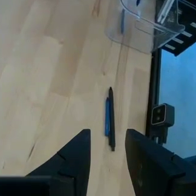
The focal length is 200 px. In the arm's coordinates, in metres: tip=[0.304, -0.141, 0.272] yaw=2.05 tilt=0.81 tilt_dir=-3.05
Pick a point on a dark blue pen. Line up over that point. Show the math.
Dark blue pen: at (107, 118)
Going straight down, the gripper lands at: (39, 172)
Gap right in the picture ≈ 0.133 m
Gap up in the picture ≈ 0.113 m
Picture right, in the arm's axes = (cos(yaw), sin(yaw)) = (cos(2.05), sin(2.05)) = (-0.461, 0.887)
Picture up, in the arm's axes = (-sin(yaw), cos(yaw)) = (-0.887, -0.461)
Move = gap right × picture right + gap up × picture up = 0.133 × (-0.461, 0.887) + 0.113 × (-0.887, -0.461) = (-0.162, 0.066) m
New position = tip + move = (0.304, -0.141) + (-0.162, 0.066) = (0.142, -0.075) m
Length of the move = √((-0.162)² + 0.066²) = 0.175 m
Lined up to begin with (within 0.02 m)? 0.175 ≥ 0.02, so no
